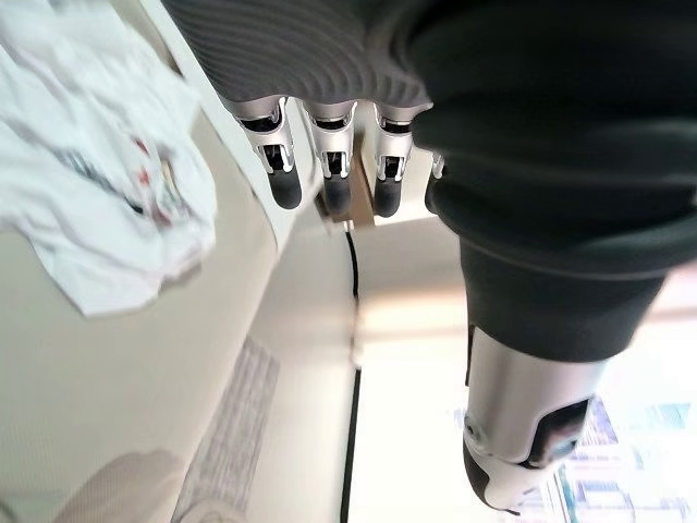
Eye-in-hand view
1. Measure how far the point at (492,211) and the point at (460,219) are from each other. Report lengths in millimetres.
It comes to 6 millimetres.
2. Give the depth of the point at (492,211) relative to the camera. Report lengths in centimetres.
I'd say 6.2 centimetres.
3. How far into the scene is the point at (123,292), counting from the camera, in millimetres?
344 millimetres from the camera.
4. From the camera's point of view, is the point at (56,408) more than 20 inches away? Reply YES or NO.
NO.
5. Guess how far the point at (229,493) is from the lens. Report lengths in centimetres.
Somewhere near 113.6 centimetres.
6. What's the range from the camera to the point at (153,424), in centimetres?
Looks like 39.5 centimetres.
